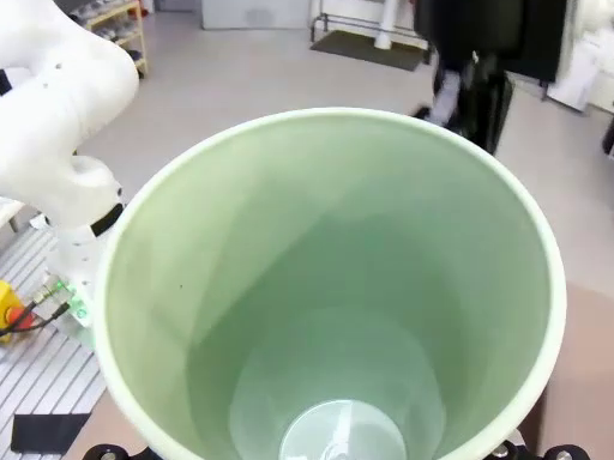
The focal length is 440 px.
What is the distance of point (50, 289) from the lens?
61.0 cm

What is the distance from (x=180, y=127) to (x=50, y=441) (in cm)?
218.2

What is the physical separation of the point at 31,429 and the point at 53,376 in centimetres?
9.6

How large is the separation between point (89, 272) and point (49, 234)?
302 mm

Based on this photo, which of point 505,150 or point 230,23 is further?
point 230,23

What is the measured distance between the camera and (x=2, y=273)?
27.56 inches

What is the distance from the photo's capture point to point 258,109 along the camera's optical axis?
8.502 feet

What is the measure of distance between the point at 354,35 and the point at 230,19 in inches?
45.37

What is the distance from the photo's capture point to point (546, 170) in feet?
7.422

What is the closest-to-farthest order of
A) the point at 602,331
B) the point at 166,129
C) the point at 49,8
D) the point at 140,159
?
the point at 49,8, the point at 602,331, the point at 140,159, the point at 166,129

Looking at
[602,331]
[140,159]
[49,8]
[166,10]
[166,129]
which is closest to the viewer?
[49,8]

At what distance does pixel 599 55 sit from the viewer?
105.23 inches

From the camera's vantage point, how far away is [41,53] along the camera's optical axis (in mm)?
418

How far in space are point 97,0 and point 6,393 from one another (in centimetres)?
289.9

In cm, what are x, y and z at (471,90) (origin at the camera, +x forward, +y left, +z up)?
(21.0, -8.5, 7.5)

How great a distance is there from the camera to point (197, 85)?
285.1 centimetres

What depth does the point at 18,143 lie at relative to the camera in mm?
390

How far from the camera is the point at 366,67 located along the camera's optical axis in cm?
312.9

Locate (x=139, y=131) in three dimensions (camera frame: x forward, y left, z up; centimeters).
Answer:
(242.2, 99.4, 59.6)

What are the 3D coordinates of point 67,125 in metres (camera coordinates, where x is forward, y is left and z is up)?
(0.435, 0.271, 0.122)

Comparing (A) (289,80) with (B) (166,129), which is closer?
(B) (166,129)

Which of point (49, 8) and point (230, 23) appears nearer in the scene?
point (49, 8)

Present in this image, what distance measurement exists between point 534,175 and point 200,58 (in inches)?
101.08
